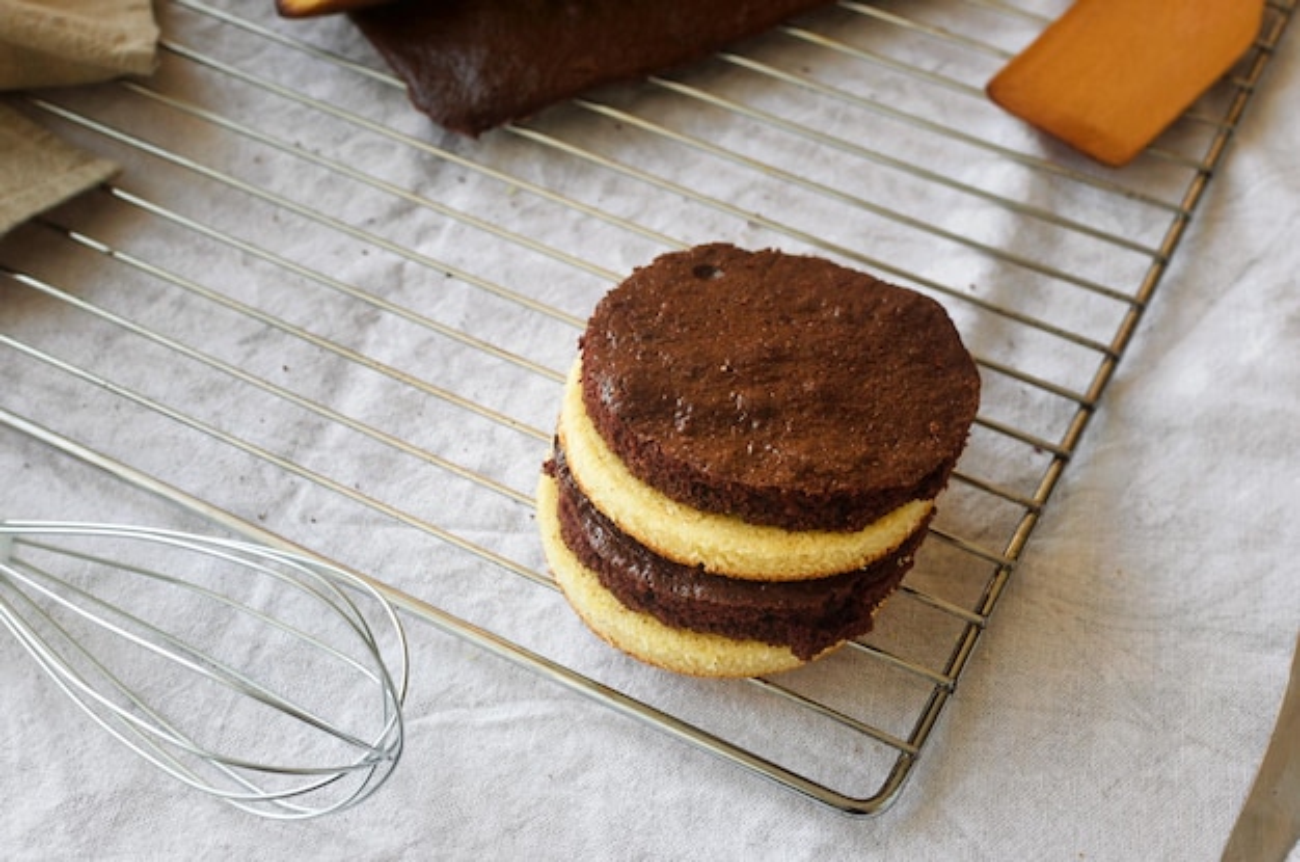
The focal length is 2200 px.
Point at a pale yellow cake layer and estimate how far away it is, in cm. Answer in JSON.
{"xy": [717, 530], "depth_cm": 54.9}
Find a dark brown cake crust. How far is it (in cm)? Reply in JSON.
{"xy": [777, 387], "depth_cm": 55.2}
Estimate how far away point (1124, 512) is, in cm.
65.0
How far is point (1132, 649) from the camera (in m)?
0.617
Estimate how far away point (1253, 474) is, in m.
0.662
